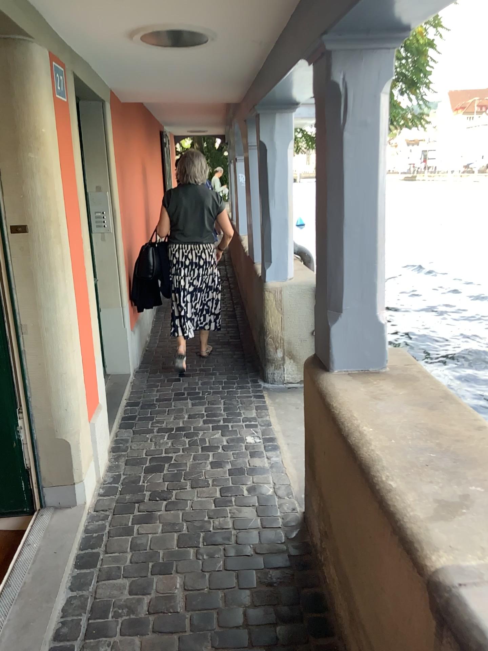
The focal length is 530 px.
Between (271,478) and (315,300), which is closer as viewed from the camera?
(315,300)

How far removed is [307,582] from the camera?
77.6 inches

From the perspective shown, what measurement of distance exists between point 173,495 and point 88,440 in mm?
478

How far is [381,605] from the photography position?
4.11ft

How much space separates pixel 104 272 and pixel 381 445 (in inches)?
108

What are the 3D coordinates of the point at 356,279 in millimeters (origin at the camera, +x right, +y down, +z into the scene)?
(407, -139, 1927)

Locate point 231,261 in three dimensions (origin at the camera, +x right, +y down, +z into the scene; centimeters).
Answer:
(-9, -46, 434)

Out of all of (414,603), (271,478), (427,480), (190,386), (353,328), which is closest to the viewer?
(414,603)

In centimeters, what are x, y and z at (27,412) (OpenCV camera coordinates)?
(-93, 40, 231)

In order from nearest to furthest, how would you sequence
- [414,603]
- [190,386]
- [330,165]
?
1. [414,603]
2. [330,165]
3. [190,386]

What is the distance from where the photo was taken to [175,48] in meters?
2.47

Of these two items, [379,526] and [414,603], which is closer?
[414,603]

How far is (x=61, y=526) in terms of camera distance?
2.25 meters

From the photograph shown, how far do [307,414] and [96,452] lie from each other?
1.25 m

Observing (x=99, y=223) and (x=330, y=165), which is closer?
(x=330, y=165)

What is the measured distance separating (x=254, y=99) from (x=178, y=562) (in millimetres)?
2812

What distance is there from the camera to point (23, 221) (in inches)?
83.9

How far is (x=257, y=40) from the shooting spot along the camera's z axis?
2.38m

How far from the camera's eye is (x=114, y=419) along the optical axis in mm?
3340

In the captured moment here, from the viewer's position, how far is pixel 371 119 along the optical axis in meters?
1.78

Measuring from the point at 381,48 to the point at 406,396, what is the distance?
1117mm

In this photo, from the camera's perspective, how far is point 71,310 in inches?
90.0

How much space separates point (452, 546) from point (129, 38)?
2237 mm
